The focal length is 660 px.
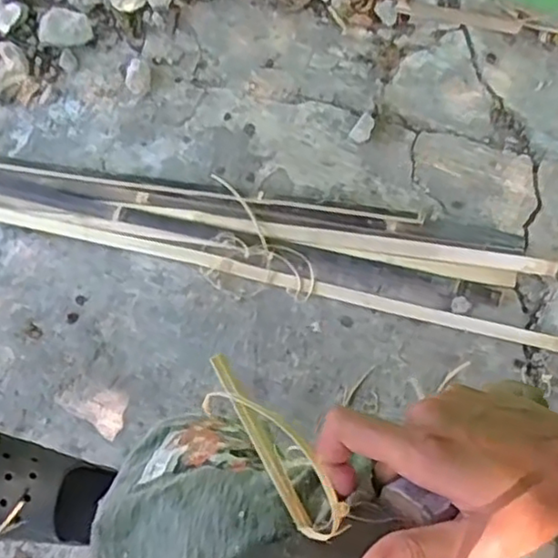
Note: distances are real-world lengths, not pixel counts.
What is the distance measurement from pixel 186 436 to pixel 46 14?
100.5 cm

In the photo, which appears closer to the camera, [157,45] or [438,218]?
[438,218]

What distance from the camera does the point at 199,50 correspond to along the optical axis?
1.20m

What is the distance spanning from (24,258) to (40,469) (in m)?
0.42

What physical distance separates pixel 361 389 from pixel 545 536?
1.913ft

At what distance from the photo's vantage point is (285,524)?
0.32 metres

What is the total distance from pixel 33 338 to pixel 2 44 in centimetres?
53.9

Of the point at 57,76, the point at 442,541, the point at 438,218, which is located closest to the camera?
the point at 442,541

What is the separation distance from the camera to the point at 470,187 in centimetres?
101.2

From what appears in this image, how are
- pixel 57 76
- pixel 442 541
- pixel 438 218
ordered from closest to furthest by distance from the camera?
1. pixel 442 541
2. pixel 438 218
3. pixel 57 76

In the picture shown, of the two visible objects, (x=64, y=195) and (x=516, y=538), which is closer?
(x=516, y=538)

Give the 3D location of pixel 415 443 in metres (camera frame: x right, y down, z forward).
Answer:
(0.068, 0.082, 0.312)

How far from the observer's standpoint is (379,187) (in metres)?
1.03

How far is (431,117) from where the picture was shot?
3.550 ft

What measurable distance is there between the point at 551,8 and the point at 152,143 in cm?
68.7

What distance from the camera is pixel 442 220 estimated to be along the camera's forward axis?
3.225 ft

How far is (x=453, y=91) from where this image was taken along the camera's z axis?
1101mm

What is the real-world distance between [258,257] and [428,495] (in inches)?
26.88

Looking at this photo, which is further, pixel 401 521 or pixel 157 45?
pixel 157 45

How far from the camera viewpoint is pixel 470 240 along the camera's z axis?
3.109 ft

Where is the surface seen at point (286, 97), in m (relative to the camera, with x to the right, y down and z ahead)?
(0.017, -0.290, 1.136)

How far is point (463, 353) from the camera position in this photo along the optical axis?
887 mm

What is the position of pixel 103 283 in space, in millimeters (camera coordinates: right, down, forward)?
(-254, 13, 1005)
